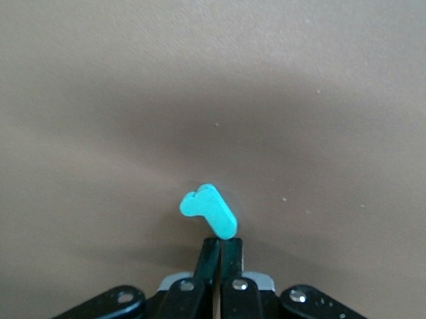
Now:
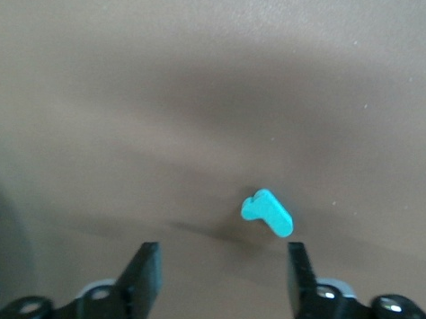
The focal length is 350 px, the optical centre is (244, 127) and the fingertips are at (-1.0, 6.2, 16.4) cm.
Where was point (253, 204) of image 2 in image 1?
[195, 198]
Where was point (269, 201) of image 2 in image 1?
[213, 197]
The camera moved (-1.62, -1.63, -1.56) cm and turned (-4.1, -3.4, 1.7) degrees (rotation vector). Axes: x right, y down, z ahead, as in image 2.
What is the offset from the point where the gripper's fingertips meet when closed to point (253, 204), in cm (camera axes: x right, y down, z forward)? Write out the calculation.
Same point in image 1: (195, 198)
Lens distortion: small
Corrected for the turn = (195, 198) rotated by (4.1, 3.4, -1.7) degrees = (218, 173)
Shift in x = 218 - 253 = -35 px
Pixels from centre = 218 - 244 = -26 px
Depth = (focal length * move right - pixels from centre * move ahead) / shift = (350 * (-1.62) - (-26) * (-1.56)) / (-35) = (-567 - 40.56) / (-35) = -607.56 / (-35) = 17.4 cm
Right of the camera = (x - centre x) * depth / focal length = (253 - 244) * 17.4 / 350 = 0.4 cm
Down from the camera = (y - centre y) * depth / focal length = (204 - 127) * 17.4 / 350 = 3.8 cm
Offset = (right, down, depth) - fingertips = (0.4, 3.8, 17.4) - (-1.0, 6.2, 16.4) = (1.4, -2.4, 1.0) cm
Between the fingers? no
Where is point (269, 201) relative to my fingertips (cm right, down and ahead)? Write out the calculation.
Same point in image 1: (213, 197)
Lens distortion: small
Corrected for the turn = (213, 197) rotated by (4.1, 3.4, -1.7) degrees = (236, 172)
Shift in x = 236 - 269 = -33 px
Pixels from centre = 236 - 244 = -8 px
Depth = (focal length * move right - pixels from centre * move ahead) / shift = (350 * (-1.62) - (-8) * (-1.56)) / (-33) = (-567 - 12.48) / (-33) = -579.48 / (-33) = 17.6 cm
Right of the camera = (x - centre x) * depth / focal length = (269 - 244) * 17.6 / 350 = 1.3 cm
Down from the camera = (y - centre y) * depth / focal length = (201 - 127) * 17.6 / 350 = 3.7 cm
Offset = (right, down, depth) - fingertips = (1.3, 3.7, 17.6) - (-1.0, 6.2, 16.4) = (2.3, -2.5, 1.2) cm
Between the fingers? no
